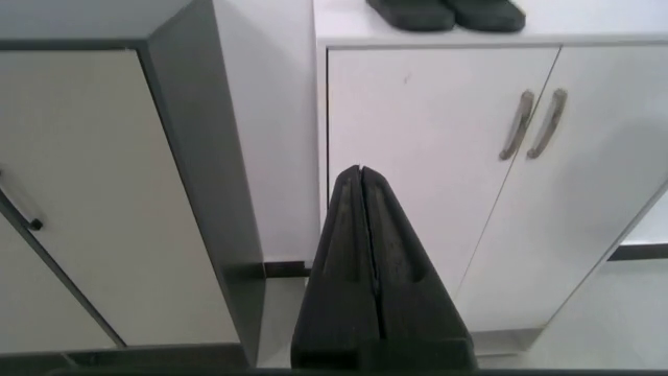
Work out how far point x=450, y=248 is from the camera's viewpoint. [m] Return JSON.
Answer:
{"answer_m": 0.570}
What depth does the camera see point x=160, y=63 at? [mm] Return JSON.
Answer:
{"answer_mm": 376}
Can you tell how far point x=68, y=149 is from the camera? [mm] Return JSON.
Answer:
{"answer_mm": 414}
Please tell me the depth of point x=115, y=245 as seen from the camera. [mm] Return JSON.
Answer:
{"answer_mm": 525}
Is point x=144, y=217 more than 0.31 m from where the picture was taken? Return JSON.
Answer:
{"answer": true}
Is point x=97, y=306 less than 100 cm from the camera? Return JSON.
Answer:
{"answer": true}
